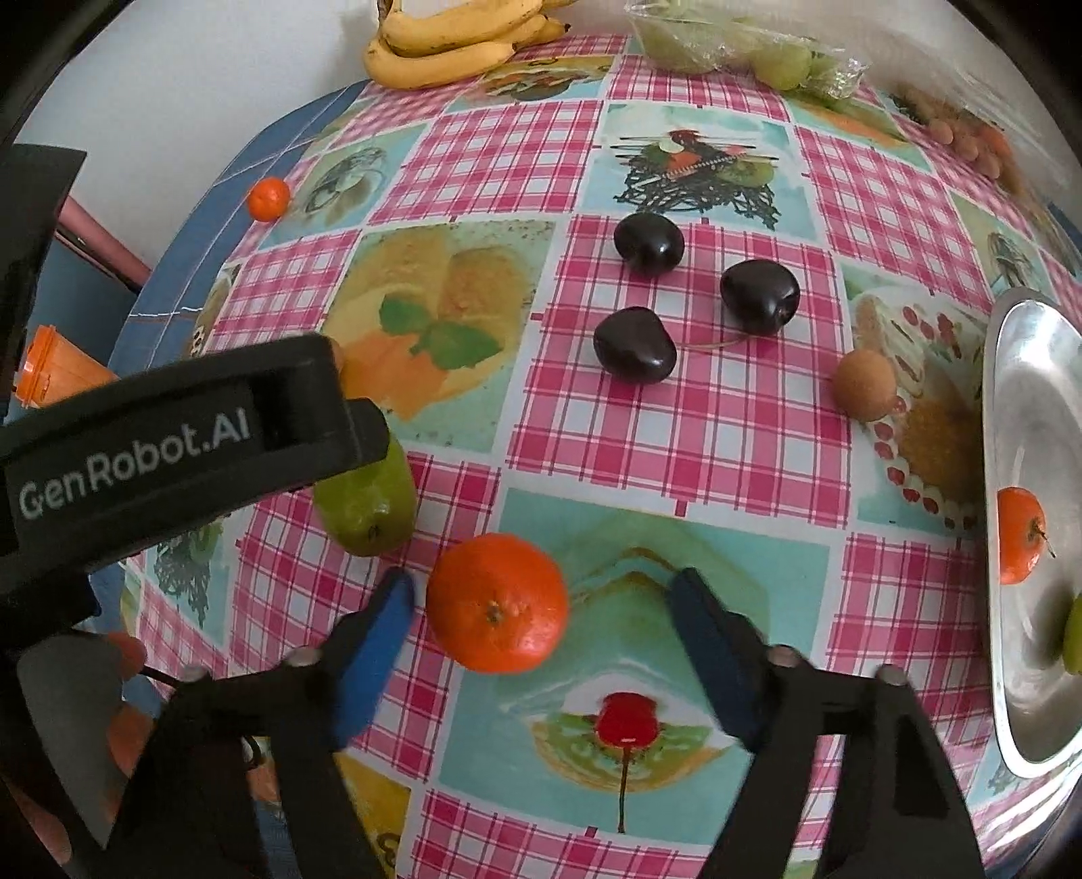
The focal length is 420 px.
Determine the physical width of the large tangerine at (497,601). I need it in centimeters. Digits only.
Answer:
3.9
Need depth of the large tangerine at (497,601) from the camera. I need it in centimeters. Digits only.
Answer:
10.0
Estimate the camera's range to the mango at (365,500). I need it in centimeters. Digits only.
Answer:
11.7
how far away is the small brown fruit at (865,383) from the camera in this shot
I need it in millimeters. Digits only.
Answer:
103
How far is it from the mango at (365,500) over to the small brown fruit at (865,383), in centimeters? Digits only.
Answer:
16.4
